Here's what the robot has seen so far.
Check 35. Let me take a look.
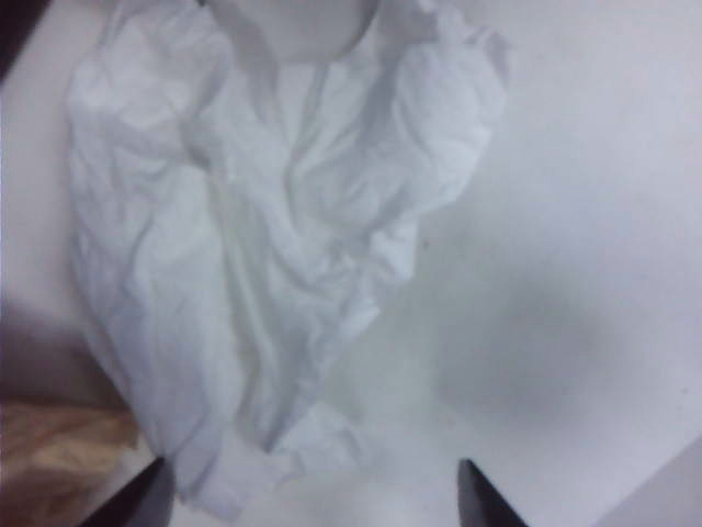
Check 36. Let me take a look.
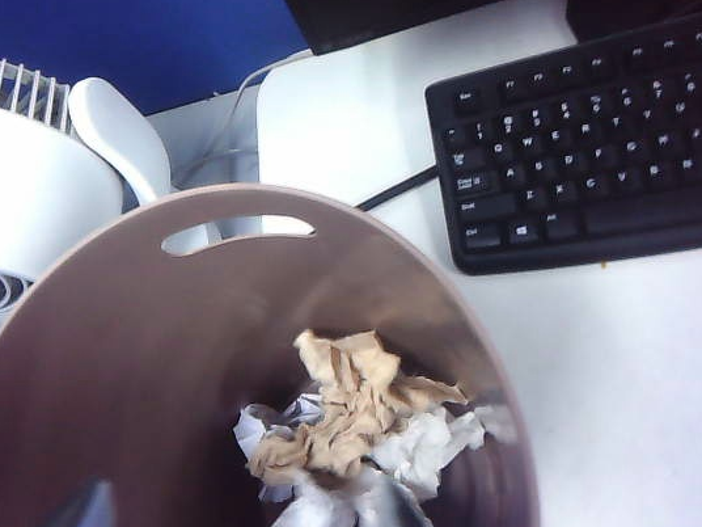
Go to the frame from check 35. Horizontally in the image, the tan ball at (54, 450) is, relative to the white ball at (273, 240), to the left.
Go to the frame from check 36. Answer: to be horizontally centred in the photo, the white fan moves right.
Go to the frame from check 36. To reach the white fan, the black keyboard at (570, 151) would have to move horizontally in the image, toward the left.
